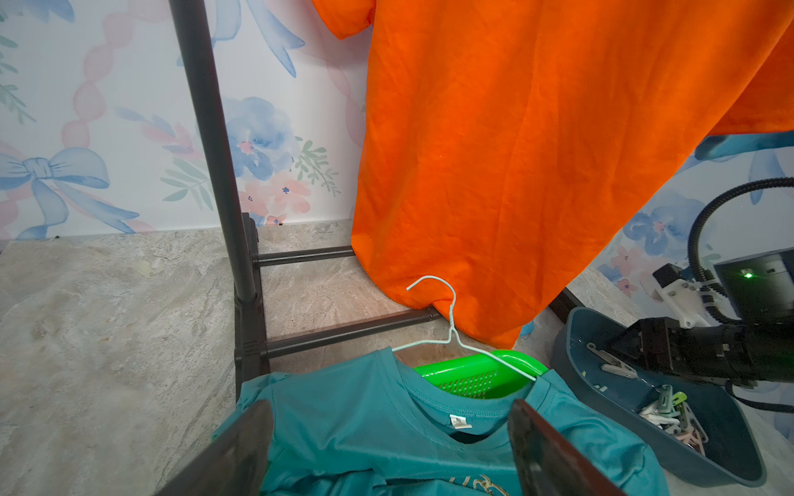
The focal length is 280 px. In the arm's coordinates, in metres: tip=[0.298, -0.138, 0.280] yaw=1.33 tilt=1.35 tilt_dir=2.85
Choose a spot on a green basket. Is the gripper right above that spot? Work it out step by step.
Green basket: pixel (481, 365)
Spot straight below the gripper: below the picture
Gap right in the picture ≈ 0.142 m
Gap up in the picture ≈ 0.129 m
Picture right, in the arm's axes = (cos(yaw), sin(yaw)) = (cos(1.33), sin(1.33)) = (0.238, 0.971)
Picture up, in the arm's axes = (-sin(yaw), cos(yaw)) = (-0.971, 0.238)
Move = gap right * picture right + gap up * picture up = 0.142 * (0.238, 0.971) + 0.129 * (-0.971, 0.238) = (-0.091, 0.169) m
Target = tip + move = (0.298, -0.138) + (-0.091, 0.169) = (0.207, 0.031) m
Length of the move = sqrt((-0.091)^2 + 0.169^2) = 0.192 m
Lined up (within 0.02 m)? 0.192 >= 0.02, so no
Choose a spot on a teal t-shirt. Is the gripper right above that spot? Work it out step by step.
Teal t-shirt: pixel (343, 407)
Spot straight below the gripper: below the picture
Gap right in the picture ≈ -0.010 m
Gap up in the picture ≈ 0.066 m
Picture right, in the arm's axes = (cos(yaw), sin(yaw)) = (cos(1.33), sin(1.33)) = (0.238, 0.971)
Picture up, in the arm's axes = (-sin(yaw), cos(yaw)) = (-0.971, 0.238)
Move = gap right * picture right + gap up * picture up = -0.010 * (0.238, 0.971) + 0.066 * (-0.971, 0.238) = (-0.066, 0.006) m
Target = tip + move = (0.298, -0.138) + (-0.066, 0.006) = (0.232, -0.132) m
Length of the move = sqrt((-0.066)^2 + 0.006^2) = 0.066 m
Lined up (within 0.02 m)? 0.066 >= 0.02, so no
